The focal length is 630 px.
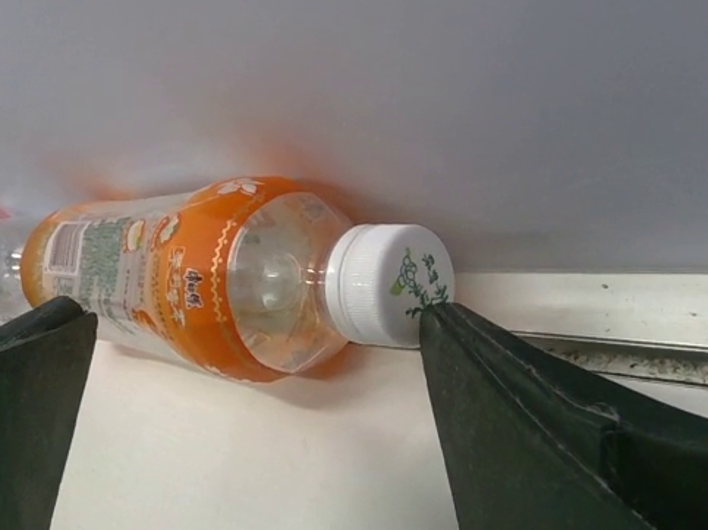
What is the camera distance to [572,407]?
89 mm

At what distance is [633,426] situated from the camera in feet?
0.267

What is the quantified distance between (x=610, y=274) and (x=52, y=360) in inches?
5.12

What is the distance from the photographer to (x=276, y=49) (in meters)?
0.133

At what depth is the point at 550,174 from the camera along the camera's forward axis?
0.461ft

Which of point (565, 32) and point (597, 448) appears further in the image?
point (565, 32)

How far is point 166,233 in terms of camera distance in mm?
174

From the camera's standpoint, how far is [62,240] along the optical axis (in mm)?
234

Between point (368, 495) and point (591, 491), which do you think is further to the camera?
point (368, 495)

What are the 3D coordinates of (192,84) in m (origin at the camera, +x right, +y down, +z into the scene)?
(-0.041, -0.046, 0.155)

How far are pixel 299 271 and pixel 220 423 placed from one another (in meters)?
0.090

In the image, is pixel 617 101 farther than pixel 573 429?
Yes

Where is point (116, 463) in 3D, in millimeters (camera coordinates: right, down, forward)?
(-97, 81, 250)

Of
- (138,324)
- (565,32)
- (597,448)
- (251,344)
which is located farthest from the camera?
(138,324)

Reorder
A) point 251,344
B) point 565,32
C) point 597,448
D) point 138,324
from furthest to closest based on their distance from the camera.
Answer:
1. point 138,324
2. point 251,344
3. point 565,32
4. point 597,448

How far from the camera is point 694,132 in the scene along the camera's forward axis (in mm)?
117

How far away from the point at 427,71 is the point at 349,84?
19 millimetres

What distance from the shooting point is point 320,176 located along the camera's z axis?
0.566 feet

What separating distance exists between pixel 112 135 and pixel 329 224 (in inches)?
3.22

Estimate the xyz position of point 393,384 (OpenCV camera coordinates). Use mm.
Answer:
(10, 33, 183)

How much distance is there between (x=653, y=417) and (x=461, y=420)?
44 mm

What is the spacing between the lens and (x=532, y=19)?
0.348 feet

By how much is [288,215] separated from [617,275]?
0.081m
